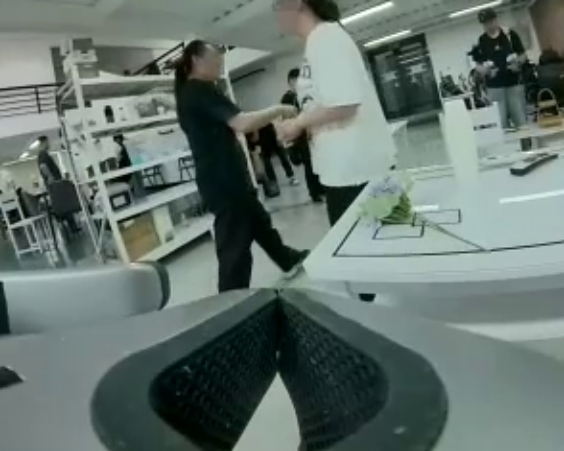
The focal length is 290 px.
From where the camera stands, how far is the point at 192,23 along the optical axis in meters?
3.435

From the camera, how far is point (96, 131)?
220.4cm

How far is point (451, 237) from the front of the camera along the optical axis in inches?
18.77

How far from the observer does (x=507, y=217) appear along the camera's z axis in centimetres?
46.0

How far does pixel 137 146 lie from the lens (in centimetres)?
266.6

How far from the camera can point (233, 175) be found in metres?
1.414

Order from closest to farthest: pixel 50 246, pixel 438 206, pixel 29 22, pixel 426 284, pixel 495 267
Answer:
pixel 495 267 → pixel 426 284 → pixel 438 206 → pixel 29 22 → pixel 50 246

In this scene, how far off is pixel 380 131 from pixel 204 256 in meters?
2.246

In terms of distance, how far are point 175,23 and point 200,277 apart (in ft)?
11.083

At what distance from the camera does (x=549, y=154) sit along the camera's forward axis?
0.589 meters

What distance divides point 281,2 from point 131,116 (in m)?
2.492

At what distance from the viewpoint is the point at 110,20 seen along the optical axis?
2.503m

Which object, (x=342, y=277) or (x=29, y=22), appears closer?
(x=342, y=277)

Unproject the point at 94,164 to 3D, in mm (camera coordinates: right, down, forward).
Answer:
(-1564, -441, 2136)

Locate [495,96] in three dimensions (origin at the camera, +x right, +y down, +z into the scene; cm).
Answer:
(225.4, -120.6, 240.2)

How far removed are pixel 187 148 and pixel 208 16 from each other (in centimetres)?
224.0

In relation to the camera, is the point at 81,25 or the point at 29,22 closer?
the point at 29,22

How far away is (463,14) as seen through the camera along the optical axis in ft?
12.976

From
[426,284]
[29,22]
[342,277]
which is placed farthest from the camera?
[29,22]

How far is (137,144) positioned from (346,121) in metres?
2.441

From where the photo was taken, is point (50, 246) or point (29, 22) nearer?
point (29, 22)

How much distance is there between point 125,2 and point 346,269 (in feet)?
12.051

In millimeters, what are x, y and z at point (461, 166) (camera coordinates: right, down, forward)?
(453, -130, 655)
